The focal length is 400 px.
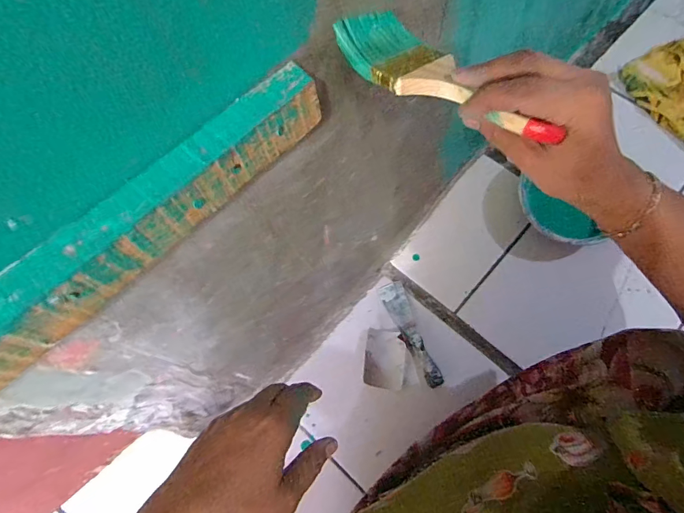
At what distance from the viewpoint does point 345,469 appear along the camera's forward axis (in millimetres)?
660

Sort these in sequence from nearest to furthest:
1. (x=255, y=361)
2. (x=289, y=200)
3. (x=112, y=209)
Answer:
(x=112, y=209) < (x=289, y=200) < (x=255, y=361)

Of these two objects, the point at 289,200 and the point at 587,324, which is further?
the point at 587,324

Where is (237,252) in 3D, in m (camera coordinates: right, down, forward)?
(-0.100, -0.004, 0.401)

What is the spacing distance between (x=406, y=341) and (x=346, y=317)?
12.4cm

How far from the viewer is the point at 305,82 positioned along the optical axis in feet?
0.939

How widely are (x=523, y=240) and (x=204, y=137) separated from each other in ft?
2.087

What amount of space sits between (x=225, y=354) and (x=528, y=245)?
561mm

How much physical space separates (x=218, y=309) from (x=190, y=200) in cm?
20.5

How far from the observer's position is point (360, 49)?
0.317 m

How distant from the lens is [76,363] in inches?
13.31

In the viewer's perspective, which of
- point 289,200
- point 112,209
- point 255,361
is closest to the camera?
point 112,209

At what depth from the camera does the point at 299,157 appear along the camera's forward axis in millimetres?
377

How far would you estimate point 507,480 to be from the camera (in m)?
0.273

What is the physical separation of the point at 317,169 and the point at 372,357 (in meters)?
0.406

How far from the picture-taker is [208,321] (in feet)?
1.472

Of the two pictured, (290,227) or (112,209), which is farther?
(290,227)

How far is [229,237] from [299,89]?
0.155 m

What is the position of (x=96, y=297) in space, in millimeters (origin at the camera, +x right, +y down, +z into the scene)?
(-151, 25, 267)

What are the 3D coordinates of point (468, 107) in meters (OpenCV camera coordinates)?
(0.092, -0.107, 0.280)

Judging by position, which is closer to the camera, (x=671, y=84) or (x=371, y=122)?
(x=371, y=122)

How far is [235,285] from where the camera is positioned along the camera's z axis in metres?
0.440

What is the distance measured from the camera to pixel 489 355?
0.710m
